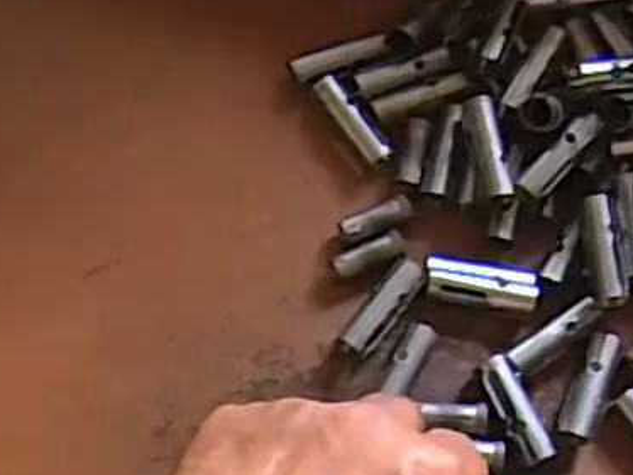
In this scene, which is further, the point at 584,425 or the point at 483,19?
the point at 483,19

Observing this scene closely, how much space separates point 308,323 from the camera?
35.3 cm

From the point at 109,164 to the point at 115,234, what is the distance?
0.090 feet

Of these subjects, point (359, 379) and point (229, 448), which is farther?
point (359, 379)

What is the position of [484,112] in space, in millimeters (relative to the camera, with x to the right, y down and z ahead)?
(58, -43, 361)

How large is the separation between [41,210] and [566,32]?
0.195m

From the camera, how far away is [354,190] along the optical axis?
36.9 cm

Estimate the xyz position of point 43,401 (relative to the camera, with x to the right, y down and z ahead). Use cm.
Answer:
(-8.8, 5.3, 33.4)

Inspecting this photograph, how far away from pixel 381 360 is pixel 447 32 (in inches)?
4.93

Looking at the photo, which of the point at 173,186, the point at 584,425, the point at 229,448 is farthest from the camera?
the point at 173,186

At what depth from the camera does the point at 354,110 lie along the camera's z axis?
1.211 ft

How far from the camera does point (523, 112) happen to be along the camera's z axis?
0.358m

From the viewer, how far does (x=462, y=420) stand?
33.3cm

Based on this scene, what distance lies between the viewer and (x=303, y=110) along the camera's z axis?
37.6 cm

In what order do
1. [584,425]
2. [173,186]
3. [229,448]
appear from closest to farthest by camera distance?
[229,448] < [584,425] < [173,186]

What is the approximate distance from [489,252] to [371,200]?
1.78 inches

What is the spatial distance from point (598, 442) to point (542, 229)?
0.076 metres

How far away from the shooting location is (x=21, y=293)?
35.1 cm

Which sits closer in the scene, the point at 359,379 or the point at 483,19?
the point at 359,379

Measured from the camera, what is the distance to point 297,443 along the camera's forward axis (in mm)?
258

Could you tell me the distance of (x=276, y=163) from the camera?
372mm

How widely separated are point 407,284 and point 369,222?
2.6cm

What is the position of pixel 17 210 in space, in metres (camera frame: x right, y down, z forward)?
(-0.103, -0.009, 0.364)
